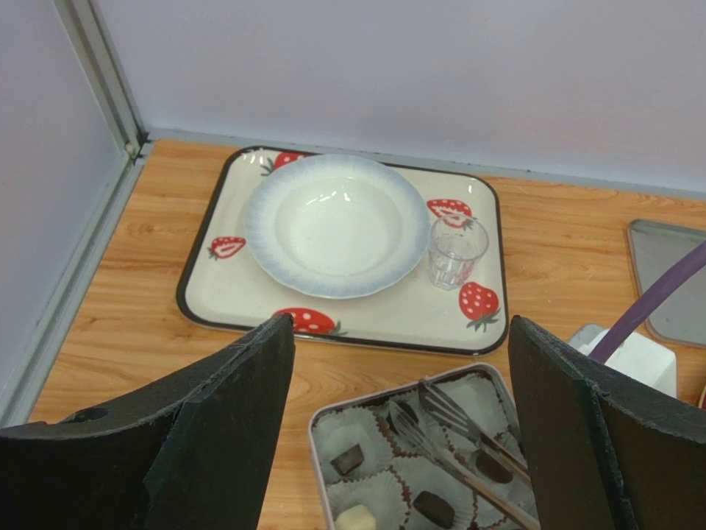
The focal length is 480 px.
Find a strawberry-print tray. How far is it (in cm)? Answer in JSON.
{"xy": [414, 317], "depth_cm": 53.0}
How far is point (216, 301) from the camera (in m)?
0.505
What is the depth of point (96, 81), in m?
0.572
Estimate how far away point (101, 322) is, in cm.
48.0
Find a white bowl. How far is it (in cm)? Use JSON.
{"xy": [335, 210], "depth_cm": 58.1}
